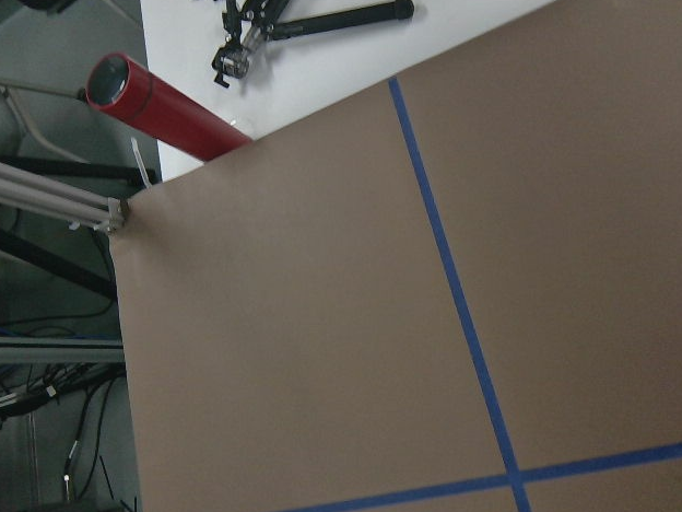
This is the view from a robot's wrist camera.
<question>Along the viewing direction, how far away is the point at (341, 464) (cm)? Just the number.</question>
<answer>47.4</answer>
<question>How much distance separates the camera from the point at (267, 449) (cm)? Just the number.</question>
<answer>50.8</answer>
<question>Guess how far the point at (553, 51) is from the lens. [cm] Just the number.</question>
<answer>46.0</answer>
